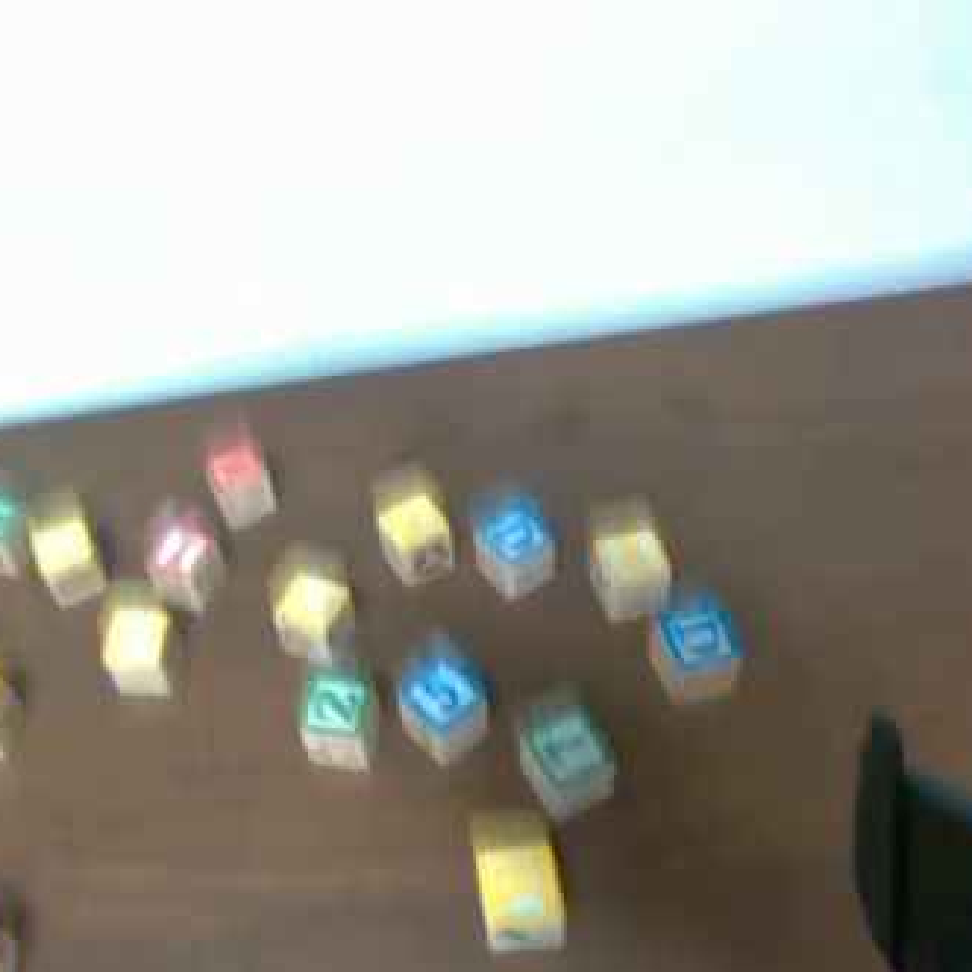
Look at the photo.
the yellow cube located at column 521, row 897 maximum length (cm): 5.8
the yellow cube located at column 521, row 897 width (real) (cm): 3.1
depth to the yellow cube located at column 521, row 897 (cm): 37.3
